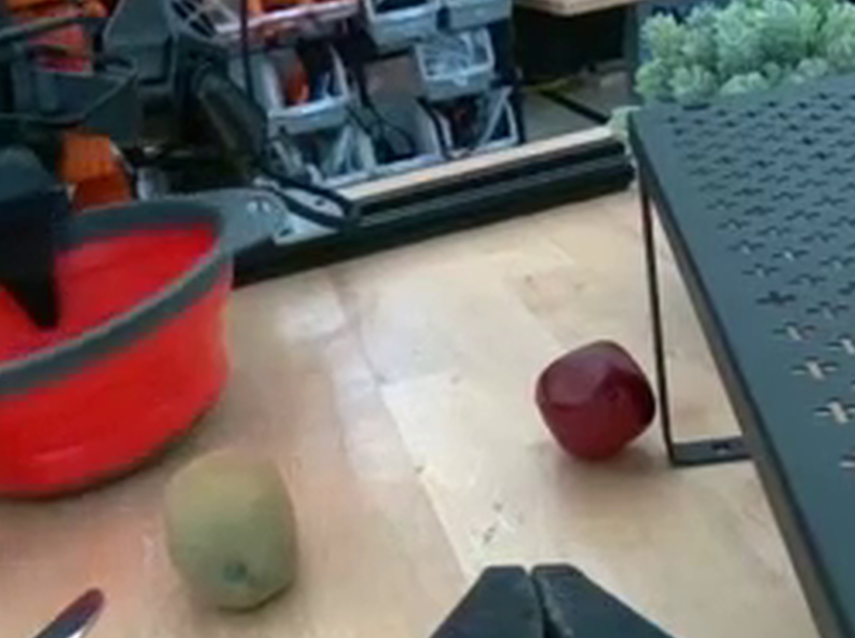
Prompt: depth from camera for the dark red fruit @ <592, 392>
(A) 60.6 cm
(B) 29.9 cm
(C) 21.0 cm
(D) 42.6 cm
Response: (D)

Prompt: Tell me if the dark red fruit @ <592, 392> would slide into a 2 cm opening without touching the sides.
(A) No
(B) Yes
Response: (A)

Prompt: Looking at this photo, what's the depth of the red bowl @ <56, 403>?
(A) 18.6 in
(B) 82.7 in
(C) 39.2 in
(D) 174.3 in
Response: (A)

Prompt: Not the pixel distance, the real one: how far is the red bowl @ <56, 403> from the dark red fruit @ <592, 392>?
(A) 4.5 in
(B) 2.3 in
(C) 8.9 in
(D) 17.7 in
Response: (C)

